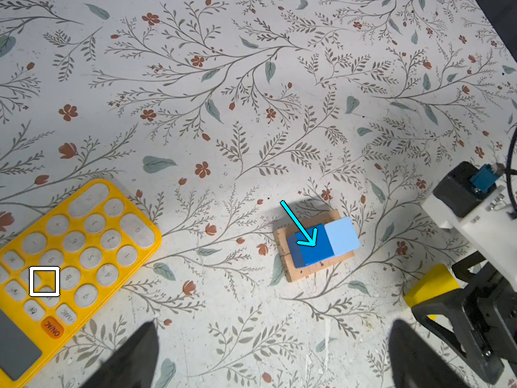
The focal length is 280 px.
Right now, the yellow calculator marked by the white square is 8.8 inches from the gripper tips.
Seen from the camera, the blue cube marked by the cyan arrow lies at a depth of 10.3 inches.
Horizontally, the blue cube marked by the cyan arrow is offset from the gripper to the right.
